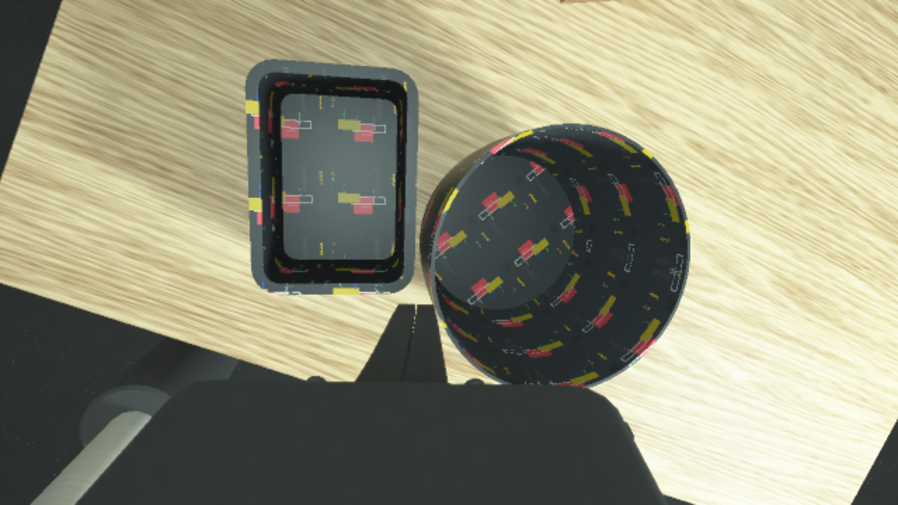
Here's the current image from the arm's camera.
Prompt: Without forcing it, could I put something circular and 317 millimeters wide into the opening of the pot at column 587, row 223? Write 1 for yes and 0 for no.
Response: 0

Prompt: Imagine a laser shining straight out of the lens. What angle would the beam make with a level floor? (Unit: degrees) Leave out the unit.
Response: 76

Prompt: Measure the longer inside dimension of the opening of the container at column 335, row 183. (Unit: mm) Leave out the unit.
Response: 147

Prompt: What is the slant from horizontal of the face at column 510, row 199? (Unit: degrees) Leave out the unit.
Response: 0

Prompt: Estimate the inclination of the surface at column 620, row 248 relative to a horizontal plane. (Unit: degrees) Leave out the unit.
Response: 85

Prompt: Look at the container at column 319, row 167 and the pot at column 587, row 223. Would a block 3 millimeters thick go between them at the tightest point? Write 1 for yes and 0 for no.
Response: 1

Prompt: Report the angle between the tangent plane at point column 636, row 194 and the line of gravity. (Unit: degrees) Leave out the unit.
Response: 3

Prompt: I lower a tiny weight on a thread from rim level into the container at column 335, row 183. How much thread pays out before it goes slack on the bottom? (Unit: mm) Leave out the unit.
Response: 97

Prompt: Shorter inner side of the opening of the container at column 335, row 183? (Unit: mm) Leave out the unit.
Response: 101

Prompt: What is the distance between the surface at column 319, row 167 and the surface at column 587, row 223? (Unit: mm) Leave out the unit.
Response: 262

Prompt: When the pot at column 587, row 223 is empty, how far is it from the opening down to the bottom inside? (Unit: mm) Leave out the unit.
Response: 156

